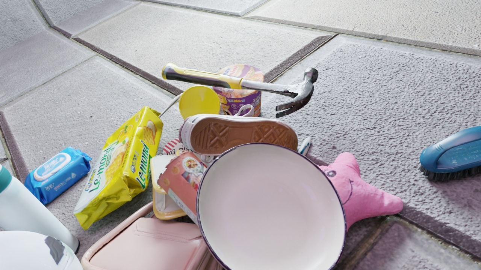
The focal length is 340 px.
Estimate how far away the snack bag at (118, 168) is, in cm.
69.9
